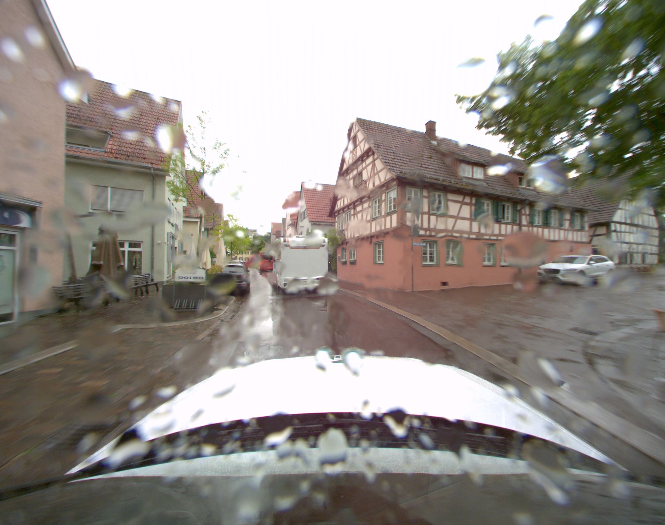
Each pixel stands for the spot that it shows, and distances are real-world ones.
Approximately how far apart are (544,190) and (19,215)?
2539cm

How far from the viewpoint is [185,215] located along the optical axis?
81.9ft

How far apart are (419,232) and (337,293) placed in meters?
5.17

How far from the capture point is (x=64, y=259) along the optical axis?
23.2 feet

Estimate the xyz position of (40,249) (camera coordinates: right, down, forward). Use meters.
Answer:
(-7.54, -0.28, 6.32)

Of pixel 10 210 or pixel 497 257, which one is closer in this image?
pixel 10 210

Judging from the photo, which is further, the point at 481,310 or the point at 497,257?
the point at 497,257

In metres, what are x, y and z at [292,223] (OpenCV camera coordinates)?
(-7.44, -6.08, 41.22)

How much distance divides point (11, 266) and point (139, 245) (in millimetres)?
11529

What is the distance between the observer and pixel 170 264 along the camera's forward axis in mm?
16503

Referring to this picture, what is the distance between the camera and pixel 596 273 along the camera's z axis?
13.9 metres

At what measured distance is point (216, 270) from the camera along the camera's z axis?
9.05m

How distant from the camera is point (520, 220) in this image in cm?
1515

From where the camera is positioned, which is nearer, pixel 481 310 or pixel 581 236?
pixel 481 310

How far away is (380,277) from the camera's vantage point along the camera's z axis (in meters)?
14.0

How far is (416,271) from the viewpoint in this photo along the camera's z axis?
40.3ft

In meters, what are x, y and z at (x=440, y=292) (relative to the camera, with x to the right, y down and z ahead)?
(4.65, 1.41, 11.16)

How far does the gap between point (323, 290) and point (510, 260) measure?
38.4 feet

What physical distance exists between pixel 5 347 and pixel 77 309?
1.53 metres

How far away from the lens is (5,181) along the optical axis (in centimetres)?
575

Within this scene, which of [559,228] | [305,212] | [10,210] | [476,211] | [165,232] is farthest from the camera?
[305,212]

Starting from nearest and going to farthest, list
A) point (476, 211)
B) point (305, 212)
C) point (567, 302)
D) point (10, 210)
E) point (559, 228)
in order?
point (10, 210) < point (567, 302) < point (476, 211) < point (559, 228) < point (305, 212)

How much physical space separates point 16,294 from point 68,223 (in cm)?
223
